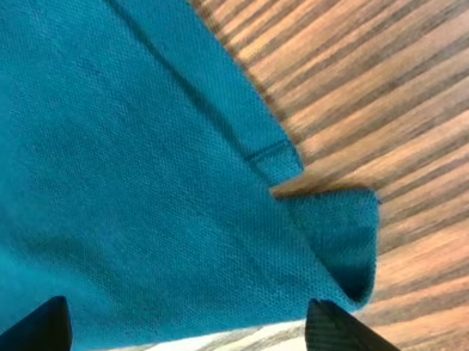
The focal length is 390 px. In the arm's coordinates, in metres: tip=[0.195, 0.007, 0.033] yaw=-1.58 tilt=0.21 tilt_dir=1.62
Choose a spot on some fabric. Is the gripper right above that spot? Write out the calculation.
Fabric: at (55, 151)
Going straight down, the gripper lands at: (223, 227)
Offset right in the picture ≈ -0.062 m
Offset up in the picture ≈ 0.020 m
Picture right, in the arm's axes = (cos(yaw), sin(yaw)) = (cos(-1.58), sin(-1.58)) = (-0.009, -1.000)
Picture up, in the arm's axes = (-sin(yaw), cos(yaw)) = (1.000, -0.009)
Move = offset right × picture right + offset up × picture up = -0.062 × (-0.009, -1.000) + 0.020 × (1.000, -0.009) = (0.021, 0.062) m
Target = tip + move = (0.195, 0.007) + (0.021, 0.062) = (0.216, 0.069) m
Length of the move = √(0.021² + 0.062²) = 0.065 m
Lined up (within 0.02 m)? 0.065 ≥ 0.02, so no
